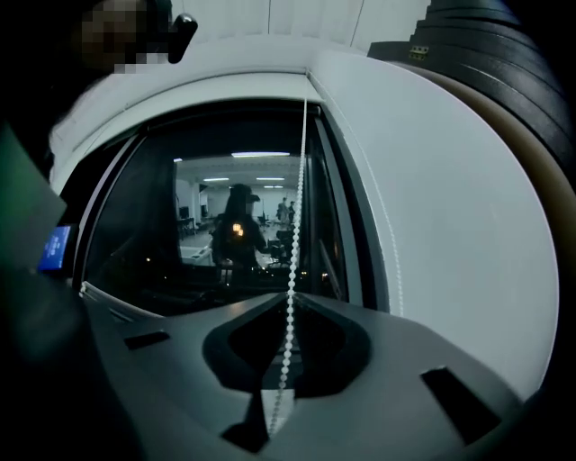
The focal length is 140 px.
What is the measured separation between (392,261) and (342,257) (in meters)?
0.098

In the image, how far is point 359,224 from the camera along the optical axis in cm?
27.0

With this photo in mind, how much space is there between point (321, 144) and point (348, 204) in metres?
0.239

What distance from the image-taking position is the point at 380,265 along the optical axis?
8.89 inches

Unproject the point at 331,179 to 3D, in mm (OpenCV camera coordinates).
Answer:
(111, -125, 336)

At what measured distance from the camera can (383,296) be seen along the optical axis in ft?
0.668

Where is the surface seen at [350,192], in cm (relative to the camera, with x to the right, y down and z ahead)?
(14.7, -8.4, 30.5)

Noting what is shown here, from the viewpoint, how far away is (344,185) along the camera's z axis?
329 mm

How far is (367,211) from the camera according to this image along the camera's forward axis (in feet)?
0.890

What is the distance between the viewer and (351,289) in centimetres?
23.3

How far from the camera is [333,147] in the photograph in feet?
1.266

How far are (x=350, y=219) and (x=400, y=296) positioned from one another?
0.185 m

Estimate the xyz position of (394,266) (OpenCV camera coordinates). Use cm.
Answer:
(18.9, 7.1, 20.3)

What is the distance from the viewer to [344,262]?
259 millimetres

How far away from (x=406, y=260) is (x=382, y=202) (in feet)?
0.406

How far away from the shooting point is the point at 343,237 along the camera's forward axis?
27.3 centimetres

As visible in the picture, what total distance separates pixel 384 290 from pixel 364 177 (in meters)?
0.253
